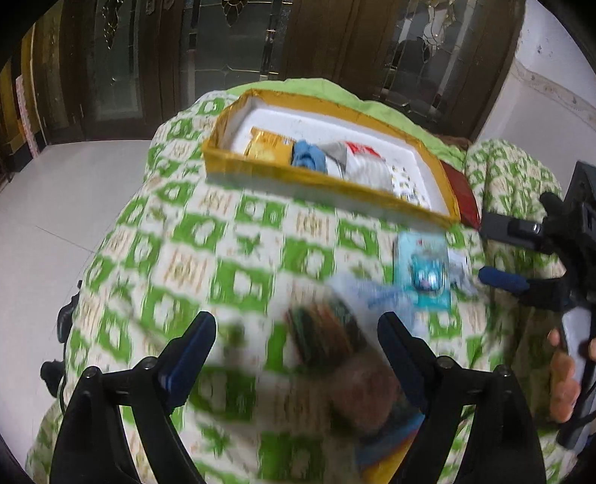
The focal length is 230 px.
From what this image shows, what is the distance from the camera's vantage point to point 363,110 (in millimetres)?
390

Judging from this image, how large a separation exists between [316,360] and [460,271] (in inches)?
8.00

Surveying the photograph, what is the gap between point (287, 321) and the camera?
0.157 metres

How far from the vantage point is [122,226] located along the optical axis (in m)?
0.185

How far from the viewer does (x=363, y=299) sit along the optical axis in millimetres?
156

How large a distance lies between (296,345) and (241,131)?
273 mm

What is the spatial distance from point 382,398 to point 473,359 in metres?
0.137

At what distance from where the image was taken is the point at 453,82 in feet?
2.267

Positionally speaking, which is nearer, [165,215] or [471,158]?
[165,215]

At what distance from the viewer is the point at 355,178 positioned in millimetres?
222

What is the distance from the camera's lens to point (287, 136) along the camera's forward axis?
300 mm

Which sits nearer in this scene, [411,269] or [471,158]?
[411,269]

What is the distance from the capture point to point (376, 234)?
231mm

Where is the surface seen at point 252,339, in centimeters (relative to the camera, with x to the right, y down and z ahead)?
(-3.1, 6.5, 14.4)

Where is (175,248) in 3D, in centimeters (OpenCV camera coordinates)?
(-10.0, 0.5, 17.1)

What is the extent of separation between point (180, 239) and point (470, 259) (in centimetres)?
33.8

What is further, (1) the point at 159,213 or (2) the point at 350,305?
(1) the point at 159,213

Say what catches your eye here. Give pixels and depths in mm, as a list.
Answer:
- quilt [230,238]: 190 mm
